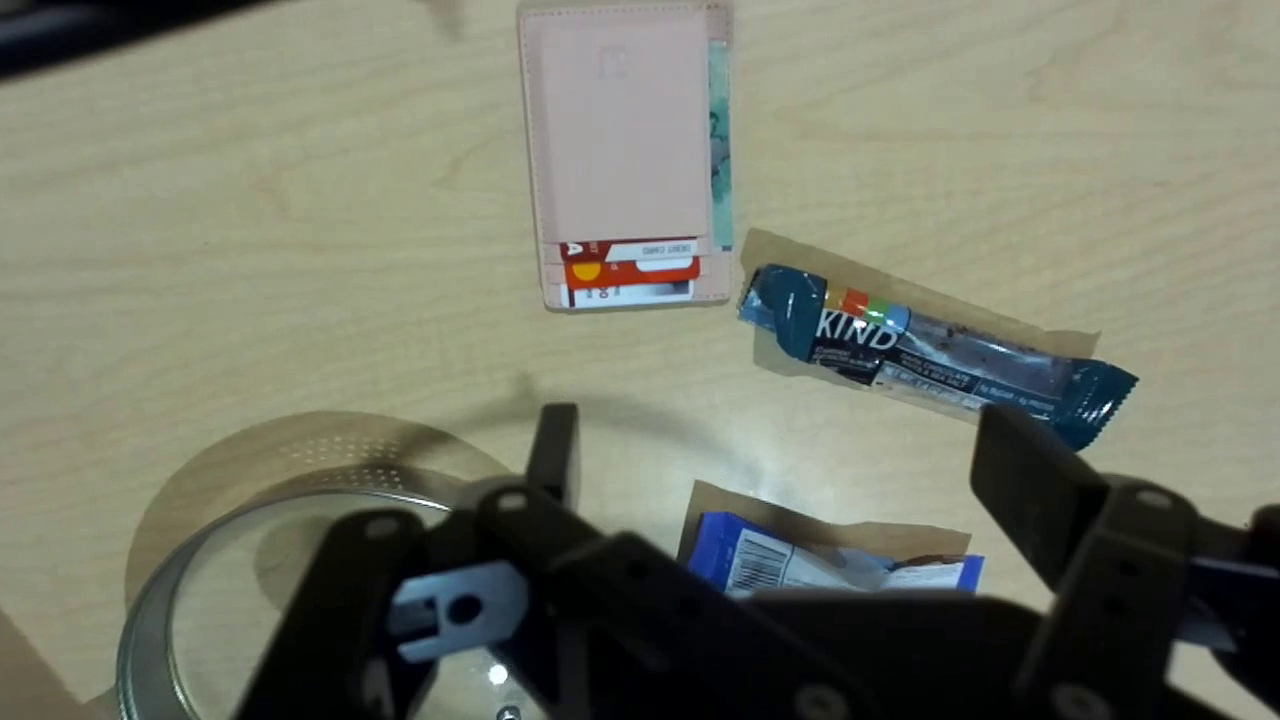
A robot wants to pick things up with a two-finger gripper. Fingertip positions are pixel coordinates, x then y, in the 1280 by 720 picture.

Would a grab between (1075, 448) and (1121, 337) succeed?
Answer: No

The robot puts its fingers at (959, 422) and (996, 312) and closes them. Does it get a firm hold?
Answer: Yes

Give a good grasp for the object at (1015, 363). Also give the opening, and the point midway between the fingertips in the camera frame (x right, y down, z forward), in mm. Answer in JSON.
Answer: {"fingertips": [[923, 448], [938, 254]], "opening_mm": 87, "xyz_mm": [123, -3, 316]}

